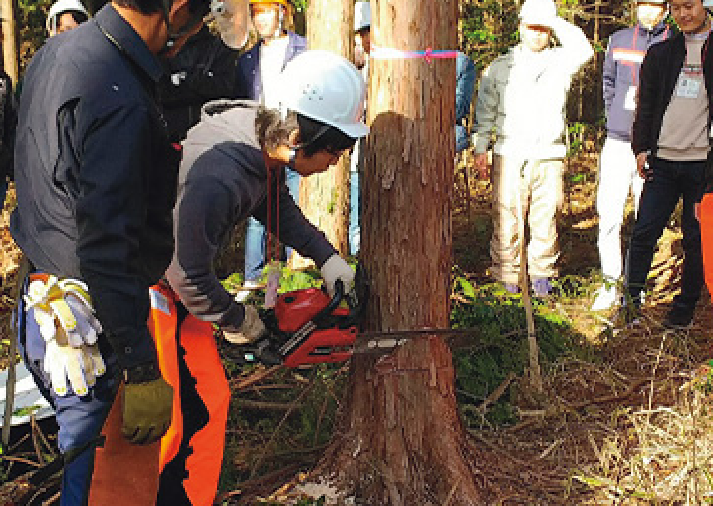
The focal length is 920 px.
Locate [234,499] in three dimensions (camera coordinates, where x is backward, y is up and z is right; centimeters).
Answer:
(-384, -99, -48)

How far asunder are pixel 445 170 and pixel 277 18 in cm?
358

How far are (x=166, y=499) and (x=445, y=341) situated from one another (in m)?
1.18

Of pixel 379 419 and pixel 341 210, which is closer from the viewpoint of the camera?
pixel 379 419

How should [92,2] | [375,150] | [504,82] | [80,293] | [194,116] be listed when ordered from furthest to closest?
[92,2] > [504,82] > [194,116] > [375,150] > [80,293]

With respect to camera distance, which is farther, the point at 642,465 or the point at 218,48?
the point at 218,48

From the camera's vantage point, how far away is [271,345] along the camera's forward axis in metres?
3.43

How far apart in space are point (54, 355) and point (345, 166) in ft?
14.8

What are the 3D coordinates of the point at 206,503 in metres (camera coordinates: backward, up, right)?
(-3.57, -0.93, -0.55)

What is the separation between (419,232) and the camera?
11.4 ft

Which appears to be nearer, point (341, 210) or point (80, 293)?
point (80, 293)

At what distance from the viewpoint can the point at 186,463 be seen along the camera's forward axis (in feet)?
11.6

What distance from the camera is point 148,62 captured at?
8.72 feet

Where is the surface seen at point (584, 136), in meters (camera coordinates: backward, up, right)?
(-13.76, 1.78, 3.49)

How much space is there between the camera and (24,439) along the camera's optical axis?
415cm

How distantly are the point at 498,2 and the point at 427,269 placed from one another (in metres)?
7.05

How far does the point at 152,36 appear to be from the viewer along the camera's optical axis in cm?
273

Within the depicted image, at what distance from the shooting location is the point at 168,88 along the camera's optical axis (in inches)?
217

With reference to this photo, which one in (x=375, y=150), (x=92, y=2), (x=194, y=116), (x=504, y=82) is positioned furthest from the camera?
(x=92, y=2)

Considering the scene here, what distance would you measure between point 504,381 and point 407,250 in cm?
147

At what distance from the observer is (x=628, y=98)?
6466mm

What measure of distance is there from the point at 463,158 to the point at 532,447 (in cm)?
650

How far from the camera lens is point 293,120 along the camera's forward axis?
123 inches
